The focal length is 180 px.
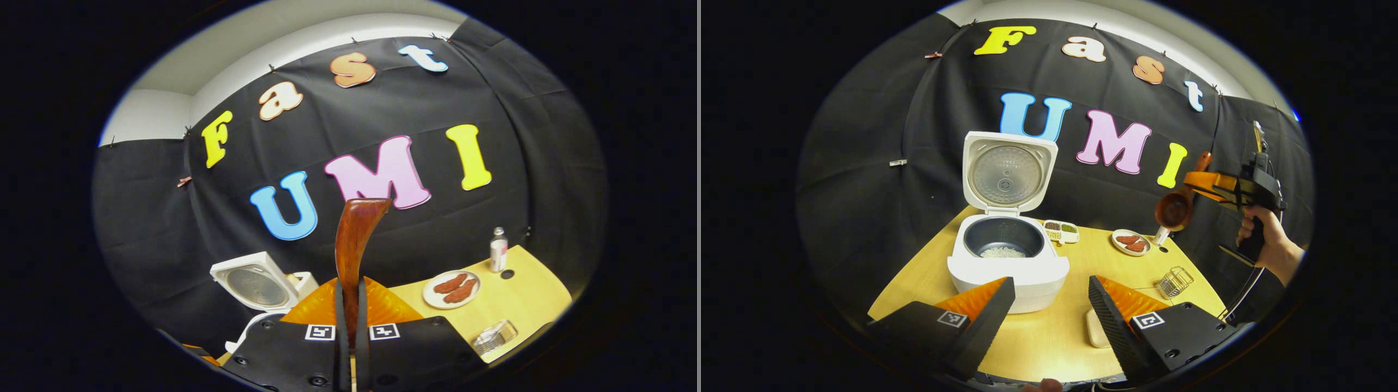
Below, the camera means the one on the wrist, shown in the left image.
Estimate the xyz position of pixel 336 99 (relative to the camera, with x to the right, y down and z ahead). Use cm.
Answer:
(-5.5, -49.4, 63.8)

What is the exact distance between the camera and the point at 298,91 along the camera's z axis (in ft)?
2.153

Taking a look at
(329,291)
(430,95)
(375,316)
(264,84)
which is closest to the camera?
(375,316)

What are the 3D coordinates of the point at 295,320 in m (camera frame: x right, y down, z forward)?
(-0.030, 0.076, 0.071)

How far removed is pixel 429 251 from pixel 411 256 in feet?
0.272

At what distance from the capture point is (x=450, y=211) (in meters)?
0.619

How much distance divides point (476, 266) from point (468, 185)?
37.5 centimetres

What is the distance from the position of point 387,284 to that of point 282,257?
1.720 feet

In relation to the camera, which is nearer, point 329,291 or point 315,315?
point 315,315

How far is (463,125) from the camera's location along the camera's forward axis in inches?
22.10

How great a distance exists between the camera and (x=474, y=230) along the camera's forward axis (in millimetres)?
605

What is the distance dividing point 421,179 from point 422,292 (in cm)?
48.7

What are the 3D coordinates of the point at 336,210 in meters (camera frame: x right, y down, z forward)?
(-0.051, 0.047, 0.700)

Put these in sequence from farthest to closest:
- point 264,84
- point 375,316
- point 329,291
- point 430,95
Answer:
point 264,84, point 430,95, point 329,291, point 375,316

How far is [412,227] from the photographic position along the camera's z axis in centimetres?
65.4

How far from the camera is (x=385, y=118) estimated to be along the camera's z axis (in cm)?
61.9

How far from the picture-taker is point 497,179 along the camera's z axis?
559 mm

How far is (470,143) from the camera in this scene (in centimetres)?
56.7

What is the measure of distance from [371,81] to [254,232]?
98.6cm

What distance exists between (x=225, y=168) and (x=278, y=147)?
14.21 inches

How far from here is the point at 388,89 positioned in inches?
23.54

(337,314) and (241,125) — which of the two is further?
(241,125)

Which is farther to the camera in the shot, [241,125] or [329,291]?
[241,125]
